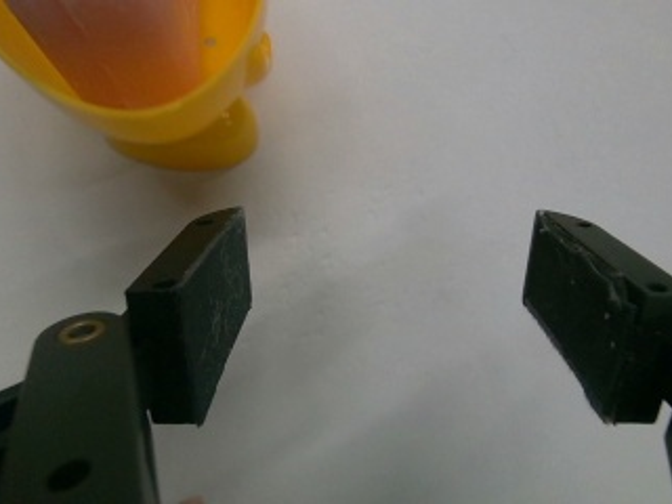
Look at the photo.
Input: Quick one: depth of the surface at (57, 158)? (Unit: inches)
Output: 5.9 in.
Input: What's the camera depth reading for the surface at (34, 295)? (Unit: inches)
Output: 5.2 in.
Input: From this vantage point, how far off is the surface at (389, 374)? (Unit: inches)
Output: 5.2 in.
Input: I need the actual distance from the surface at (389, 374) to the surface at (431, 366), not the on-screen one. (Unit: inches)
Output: 0.5 in.
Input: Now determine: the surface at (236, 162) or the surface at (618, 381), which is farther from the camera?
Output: The surface at (236, 162).
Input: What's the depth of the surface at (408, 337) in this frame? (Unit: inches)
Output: 5.4 in.
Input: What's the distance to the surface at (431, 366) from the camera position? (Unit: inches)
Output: 5.3 in.
